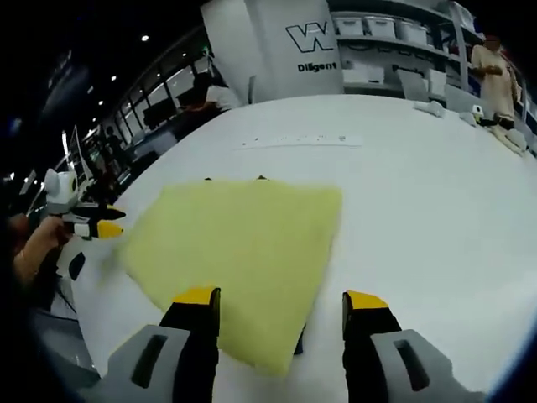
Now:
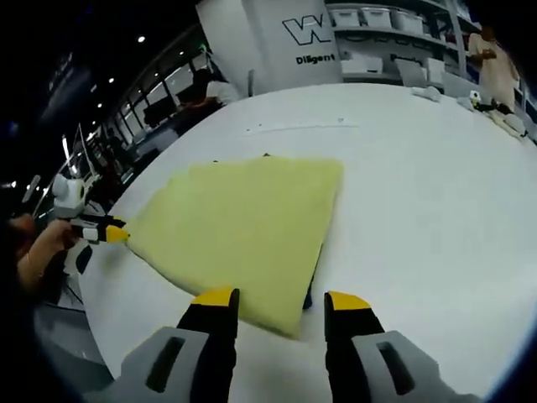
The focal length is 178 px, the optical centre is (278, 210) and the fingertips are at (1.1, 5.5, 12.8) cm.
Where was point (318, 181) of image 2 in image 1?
[316, 210]
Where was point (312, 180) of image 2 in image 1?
[309, 211]
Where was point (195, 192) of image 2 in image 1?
[186, 213]
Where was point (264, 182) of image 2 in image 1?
[258, 210]
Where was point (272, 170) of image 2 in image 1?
[267, 194]
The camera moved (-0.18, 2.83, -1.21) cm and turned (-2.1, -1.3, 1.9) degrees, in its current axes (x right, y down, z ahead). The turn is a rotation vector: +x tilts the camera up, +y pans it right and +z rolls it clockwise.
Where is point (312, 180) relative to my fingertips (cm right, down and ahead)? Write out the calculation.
Match in image 1: (309, 211)
Lens distortion: small
Without the rotation = (309, 211) rotated by (2.1, 1.3, -1.9) degrees = (313, 203)
Parallax in y = 203 - 180 = 23 px
Pixels from centre = 203 - 210 = -7 px
Depth = (focal length * move down - pixels from centre * move ahead) / parallax = (178 * 2.83 - (-7) * (-1.21)) / 23 = (503.74 - 8.47) / 23 = 495.27 / 23 = 21.5 cm
Right of the camera ~ 4.3 cm
Down from the camera ~ -3.6 cm
Offset = (right, down, depth) - fingertips = (4.3, -3.6, 21.5) - (1.1, 5.5, 12.8) = (3.2, -9.1, 8.7) cm
Between the fingers? no
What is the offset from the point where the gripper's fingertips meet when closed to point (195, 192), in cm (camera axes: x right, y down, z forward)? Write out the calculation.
Match in image 1: (186, 213)
Lens distortion: too large to triangulate
Depth ~ 27.5 cm
Right of the camera ~ -14.1 cm
Down from the camera ~ -3.0 cm
Offset = (right, down, depth) - fingertips = (-14.1, -3.0, 27.5) - (1.1, 5.5, 12.8) = (-15.2, -8.5, 14.7) cm
Between the fingers? no
